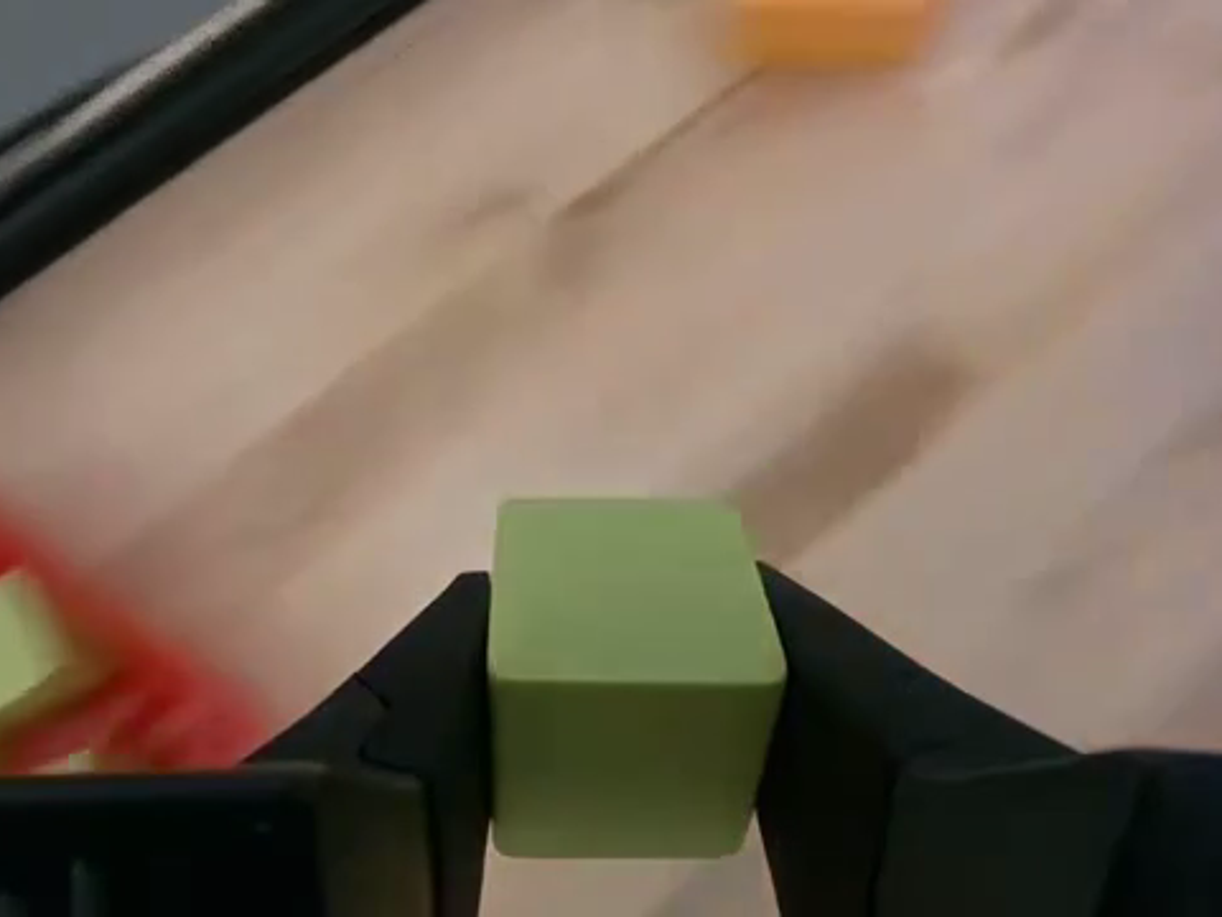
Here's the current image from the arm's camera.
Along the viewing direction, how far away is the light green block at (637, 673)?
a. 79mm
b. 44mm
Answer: a
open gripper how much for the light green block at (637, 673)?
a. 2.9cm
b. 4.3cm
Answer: a
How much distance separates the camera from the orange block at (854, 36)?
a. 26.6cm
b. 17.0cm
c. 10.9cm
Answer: a
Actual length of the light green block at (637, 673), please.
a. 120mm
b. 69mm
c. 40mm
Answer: c
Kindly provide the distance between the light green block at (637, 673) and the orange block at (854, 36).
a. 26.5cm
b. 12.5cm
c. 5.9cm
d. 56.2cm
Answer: a
